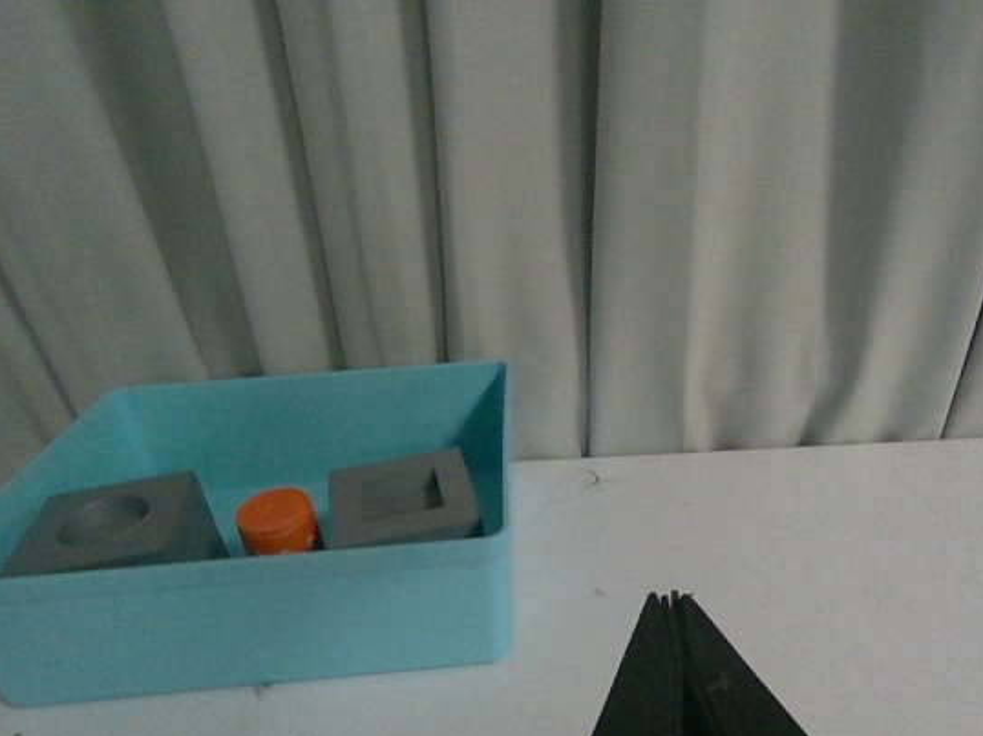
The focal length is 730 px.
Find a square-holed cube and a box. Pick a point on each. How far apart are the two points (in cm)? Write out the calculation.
Square-holed cube: pixel (408, 497), depth ≈ 47.6 cm
Box: pixel (95, 634), depth ≈ 40.2 cm
Offset across the image ≈ 17.3 cm
Depth offset = 47.6 - 40.2 = 7.4 cm
Total distance = √(offset across the image² + depth offset²) = √(17.3² + 7.4²) = 18.8 cm
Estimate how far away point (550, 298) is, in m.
0.567
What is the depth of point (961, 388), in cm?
63.7
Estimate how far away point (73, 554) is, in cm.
42.2
